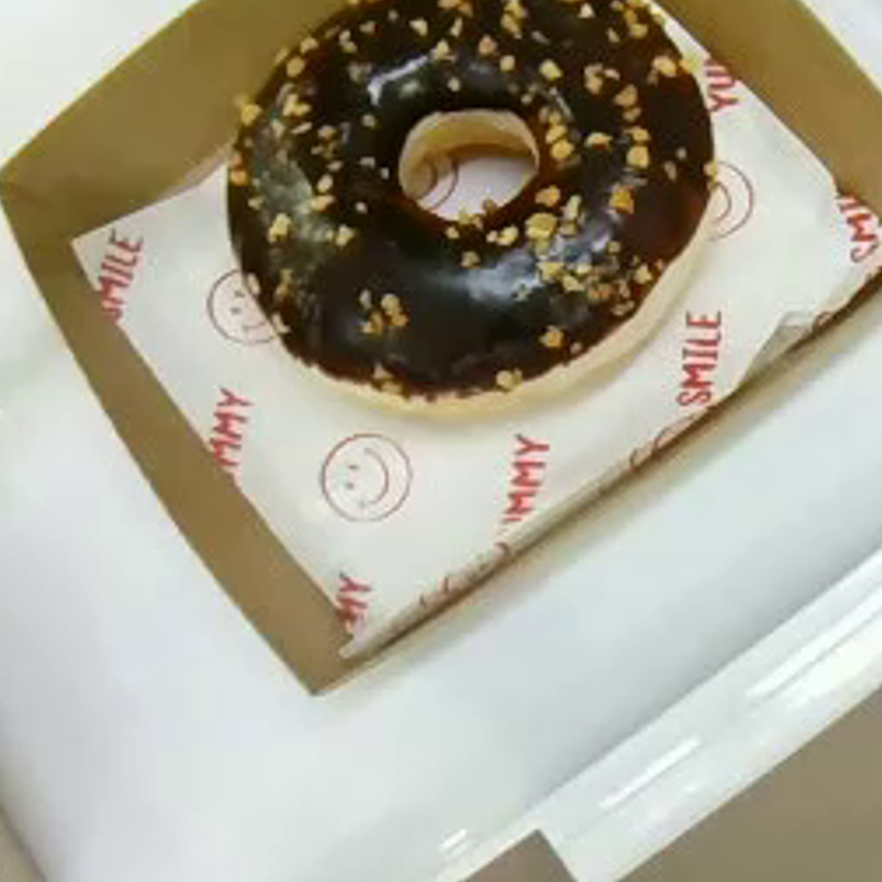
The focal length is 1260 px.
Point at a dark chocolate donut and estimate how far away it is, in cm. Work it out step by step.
Location: (428, 309)
Edge pixels: (238, 261), (706, 105)
Size in the image = sqrt((706 - 238)^2 + (261 - 105)^2) = 493 px
Physical size: about 9.1 cm
Distance from the camera = focal length * physical size / size in the image = 1260 * 9.1 / 493 = 23.3 cm
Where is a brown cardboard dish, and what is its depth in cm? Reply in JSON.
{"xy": [148, 127], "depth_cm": 24.6}
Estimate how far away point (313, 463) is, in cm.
25.0
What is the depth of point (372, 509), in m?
0.248
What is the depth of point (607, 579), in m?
0.243
